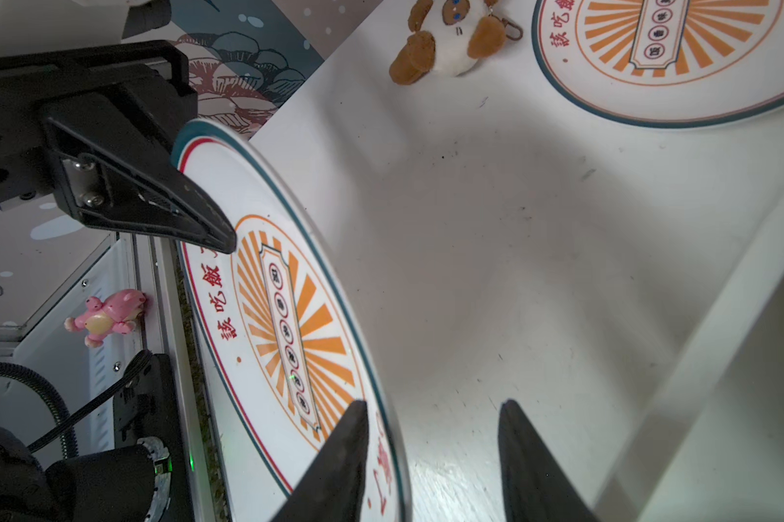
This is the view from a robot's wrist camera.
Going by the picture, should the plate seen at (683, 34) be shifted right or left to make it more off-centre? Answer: Right
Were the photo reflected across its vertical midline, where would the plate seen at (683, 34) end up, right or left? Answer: Left
